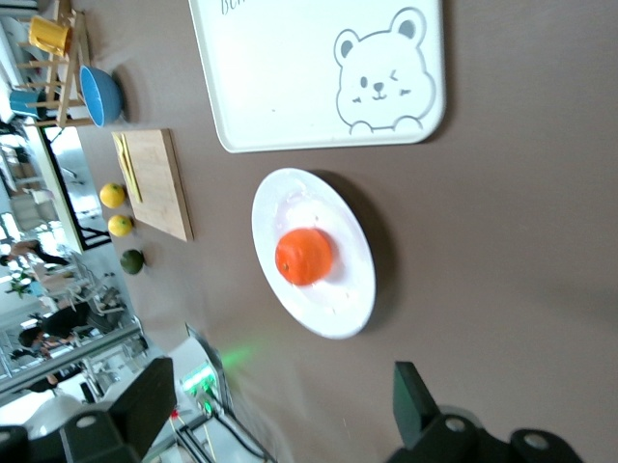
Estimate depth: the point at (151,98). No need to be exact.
76 cm
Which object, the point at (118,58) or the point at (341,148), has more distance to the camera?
the point at (118,58)
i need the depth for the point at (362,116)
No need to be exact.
38 cm
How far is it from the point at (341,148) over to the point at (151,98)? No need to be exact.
52 cm
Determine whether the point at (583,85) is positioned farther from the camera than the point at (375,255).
no
